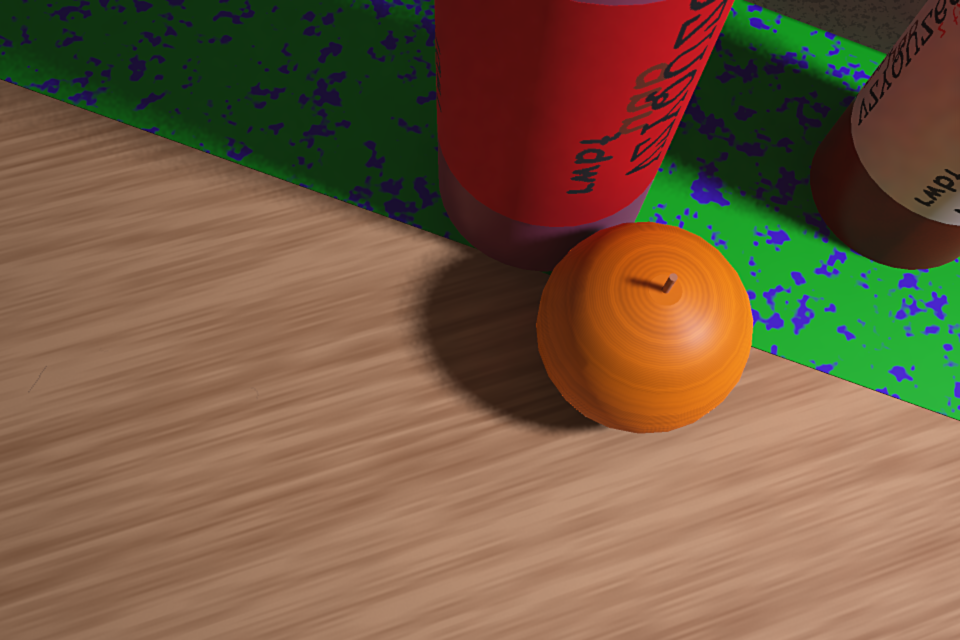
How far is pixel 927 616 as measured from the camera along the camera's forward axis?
0.302m

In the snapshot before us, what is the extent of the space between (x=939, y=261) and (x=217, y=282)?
29.4 cm

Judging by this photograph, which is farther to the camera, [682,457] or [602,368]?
[682,457]

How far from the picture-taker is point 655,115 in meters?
0.252

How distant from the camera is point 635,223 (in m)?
0.290

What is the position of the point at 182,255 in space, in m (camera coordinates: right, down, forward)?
(-0.121, -0.026, 0.342)

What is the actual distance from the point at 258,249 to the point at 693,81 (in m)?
0.185

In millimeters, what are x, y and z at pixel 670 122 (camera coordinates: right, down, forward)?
(61, -63, 267)

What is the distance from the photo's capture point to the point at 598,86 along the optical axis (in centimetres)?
22.8

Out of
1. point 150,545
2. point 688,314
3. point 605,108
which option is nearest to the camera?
point 605,108

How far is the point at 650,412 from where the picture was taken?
0.899 feet

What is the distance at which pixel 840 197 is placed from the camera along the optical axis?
0.340 m

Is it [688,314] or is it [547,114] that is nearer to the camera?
[547,114]

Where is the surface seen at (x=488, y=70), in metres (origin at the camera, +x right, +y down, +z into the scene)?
(0.002, -0.071, 0.237)

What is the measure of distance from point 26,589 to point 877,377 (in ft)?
1.072

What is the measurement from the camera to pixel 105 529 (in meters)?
0.303

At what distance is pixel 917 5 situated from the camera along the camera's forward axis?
35.9 centimetres

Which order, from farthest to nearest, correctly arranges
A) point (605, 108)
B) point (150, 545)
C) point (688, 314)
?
point (150, 545) > point (688, 314) > point (605, 108)

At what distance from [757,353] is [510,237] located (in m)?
0.110

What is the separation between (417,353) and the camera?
330 millimetres

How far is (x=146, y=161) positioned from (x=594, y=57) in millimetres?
221

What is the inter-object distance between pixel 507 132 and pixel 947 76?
0.142 m

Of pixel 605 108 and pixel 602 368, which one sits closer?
pixel 605 108
